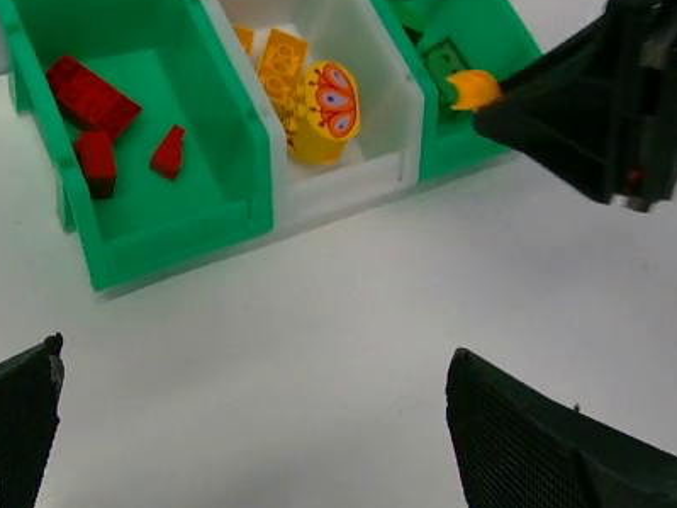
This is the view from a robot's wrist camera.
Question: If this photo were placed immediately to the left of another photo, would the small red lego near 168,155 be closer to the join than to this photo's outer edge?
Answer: no

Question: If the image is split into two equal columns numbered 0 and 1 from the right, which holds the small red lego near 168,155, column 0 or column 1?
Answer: column 1

